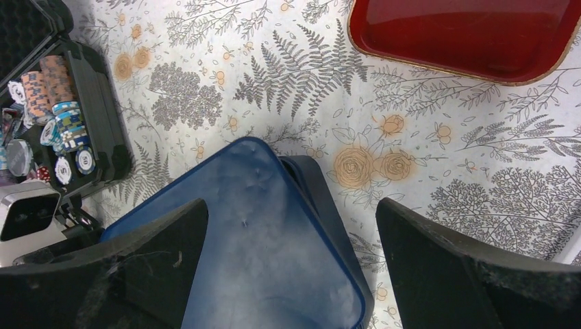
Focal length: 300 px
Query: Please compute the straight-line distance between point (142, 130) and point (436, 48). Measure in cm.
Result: around 38.2 centimeters
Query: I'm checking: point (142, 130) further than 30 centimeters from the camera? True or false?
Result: true
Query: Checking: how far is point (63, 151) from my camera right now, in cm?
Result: around 42.3 centimeters
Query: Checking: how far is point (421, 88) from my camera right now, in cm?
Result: around 26.9 centimeters
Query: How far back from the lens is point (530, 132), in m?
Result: around 0.237 meters
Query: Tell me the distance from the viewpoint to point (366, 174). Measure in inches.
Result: around 11.6 inches
